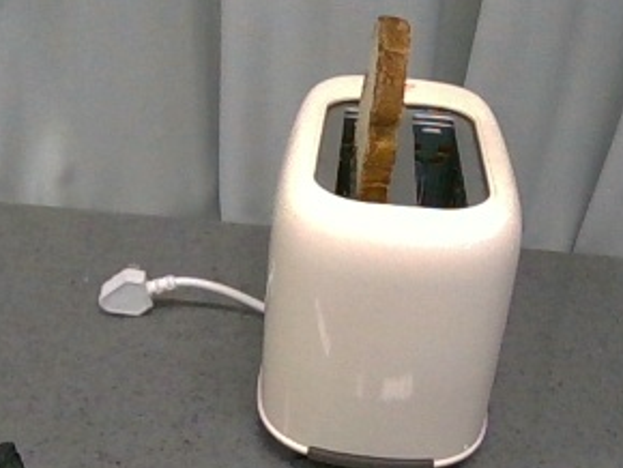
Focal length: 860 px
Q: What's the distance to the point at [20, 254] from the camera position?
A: 0.684 m
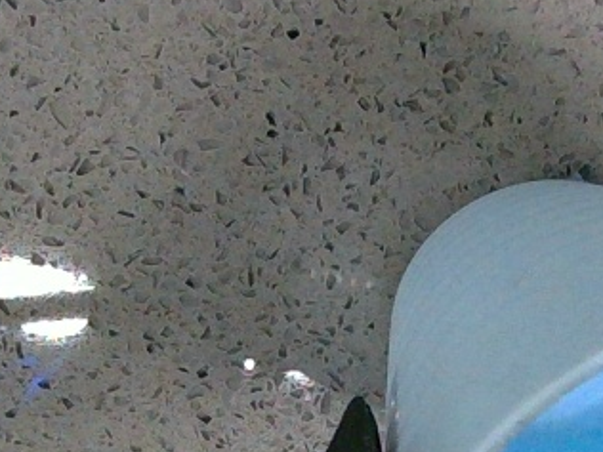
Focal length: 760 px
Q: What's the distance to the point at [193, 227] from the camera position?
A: 0.140 m
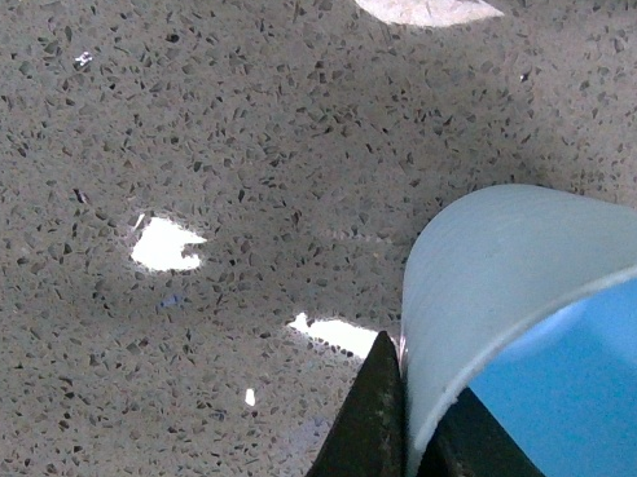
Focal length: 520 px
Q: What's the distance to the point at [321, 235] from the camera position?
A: 0.143 m
